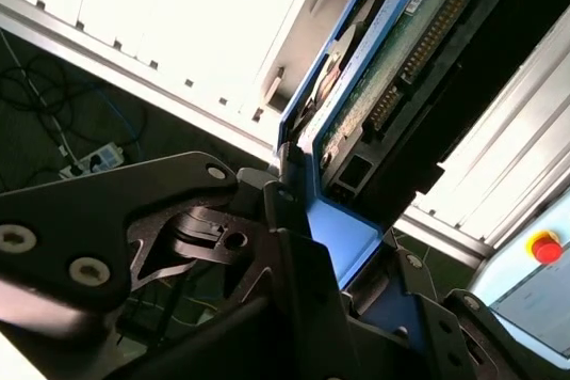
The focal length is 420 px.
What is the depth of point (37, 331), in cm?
6.6
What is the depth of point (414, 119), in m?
0.12
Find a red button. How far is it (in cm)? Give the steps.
Position in the image: (546, 248)
Edge pixels: (536, 240), (557, 260)
Apparent size = √((557 - 536)² + (260 - 240)²) = 29 px
True size ≈ 3.1 cm
Depth = focal length · true size / apparent size = 420 · 3.1 / 29 = 44.9 cm
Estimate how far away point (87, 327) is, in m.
0.07
